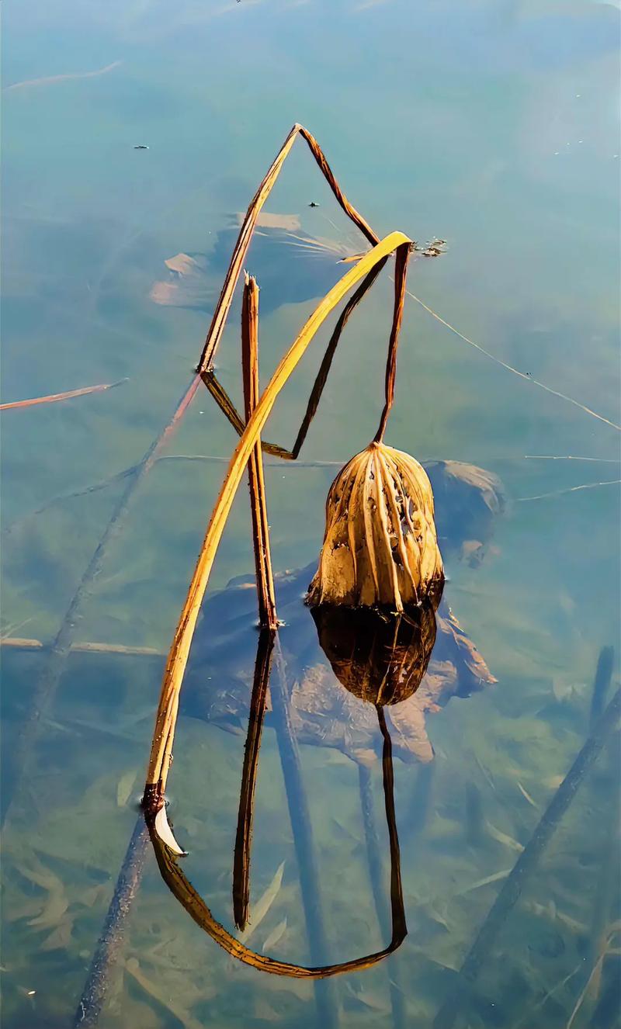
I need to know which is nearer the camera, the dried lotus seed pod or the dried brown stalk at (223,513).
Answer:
the dried brown stalk
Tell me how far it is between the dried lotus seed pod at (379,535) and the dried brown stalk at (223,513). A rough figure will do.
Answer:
approx. 17 cm
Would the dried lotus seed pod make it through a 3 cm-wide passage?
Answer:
no
